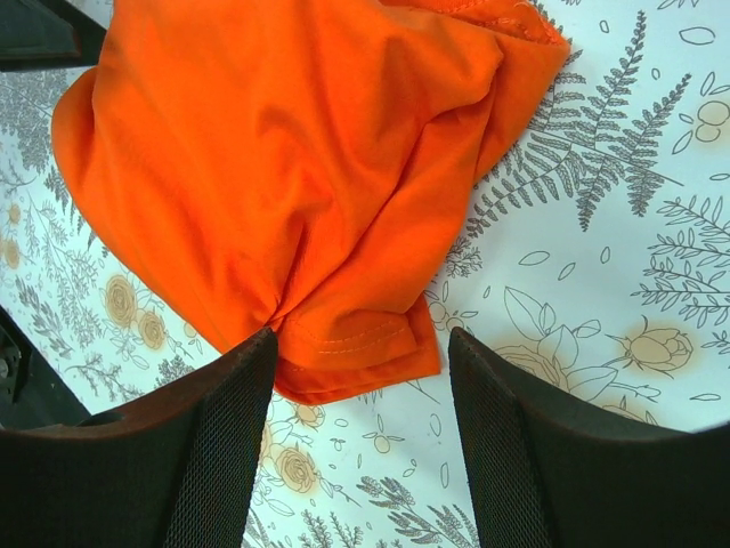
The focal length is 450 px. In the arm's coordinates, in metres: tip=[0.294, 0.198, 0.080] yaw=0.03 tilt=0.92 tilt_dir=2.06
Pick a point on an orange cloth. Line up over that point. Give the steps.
Orange cloth: at (277, 159)
Spot straight below the gripper: (437, 311)
Error right in the picture ≈ -0.056 m
Error up in the picture ≈ 0.068 m
Picture right, in the arm's axes = (cos(yaw), sin(yaw)) = (cos(0.03), sin(0.03)) = (1.000, 0.030)
Picture up, in the arm's axes = (-sin(yaw), cos(yaw)) = (-0.030, 1.000)
Move = error right × picture right + error up × picture up = -0.056 × (1.000, 0.030) + 0.068 × (-0.030, 1.000) = (-0.058, 0.066) m
Target = tip + move = (0.294, 0.198) + (-0.058, 0.066) = (0.236, 0.264) m
Length of the move = √((-0.058)² + 0.066²) = 0.088 m
Lined up to begin with (within 0.02 m)? 0.088 ≥ 0.02, so no
